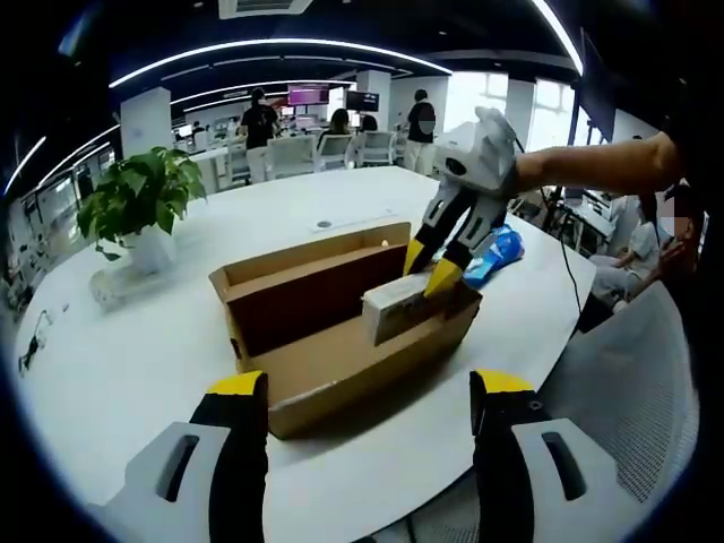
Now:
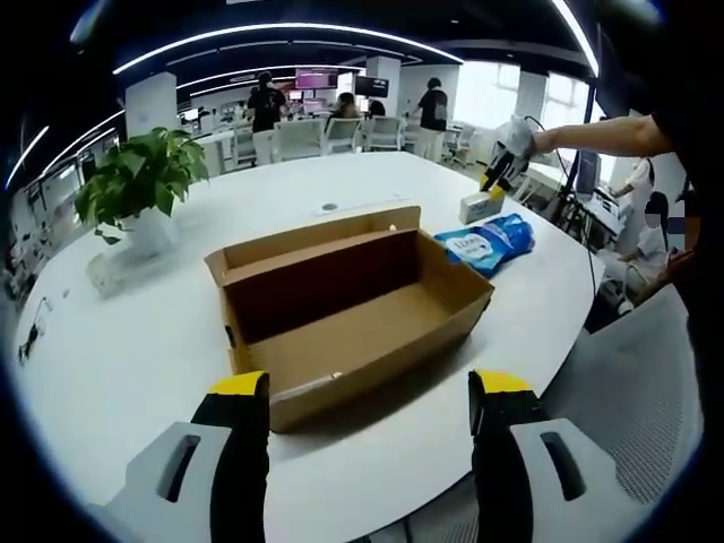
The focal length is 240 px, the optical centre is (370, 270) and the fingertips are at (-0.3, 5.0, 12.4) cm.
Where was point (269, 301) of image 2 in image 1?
[271, 315]
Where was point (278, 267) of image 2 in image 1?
[279, 283]
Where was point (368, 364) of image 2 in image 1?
[363, 371]
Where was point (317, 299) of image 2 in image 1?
[315, 312]
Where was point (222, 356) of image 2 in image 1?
[227, 368]
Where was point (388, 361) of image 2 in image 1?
[383, 368]
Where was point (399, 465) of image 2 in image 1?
[397, 467]
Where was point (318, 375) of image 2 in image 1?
[318, 383]
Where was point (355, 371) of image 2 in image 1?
[352, 377]
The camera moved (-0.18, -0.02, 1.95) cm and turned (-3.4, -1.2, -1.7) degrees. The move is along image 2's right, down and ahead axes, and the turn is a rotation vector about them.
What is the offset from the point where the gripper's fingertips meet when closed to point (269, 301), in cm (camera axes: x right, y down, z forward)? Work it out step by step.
In image 1: (271, 315)
Lens distortion: small
Without the rotation = (271, 315) rotated by (3.4, 1.2, 1.7) degrees = (277, 297)
Shift in x = 277 - 269 = 8 px, too small to triangulate
Estimated depth ≈ 27.8 cm
Right of the camera ≈ -12.6 cm
Down from the camera ≈ 3.9 cm
From the fingertips = (right, down, depth) - fingertips = (-12.6, 3.9, 27.8) - (-0.3, 5.0, 12.4) = (-12.3, -1.1, 15.4) cm
Between the fingers? no
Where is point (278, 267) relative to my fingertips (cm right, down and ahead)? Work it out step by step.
In image 1: (279, 283)
Lens distortion: small
Without the rotation = (279, 283) rotated by (3.4, 1.2, 1.7) degrees = (285, 266)
Shift in x = 285 - 278 = 7 px, too small to triangulate
Estimated depth ≈ 26.5 cm
Right of the camera ≈ -10.7 cm
Down from the camera ≈ -0.3 cm
From the fingertips = (right, down, depth) - fingertips = (-10.7, -0.3, 26.5) - (-0.3, 5.0, 12.4) = (-10.4, -5.3, 14.1) cm
Between the fingers? no
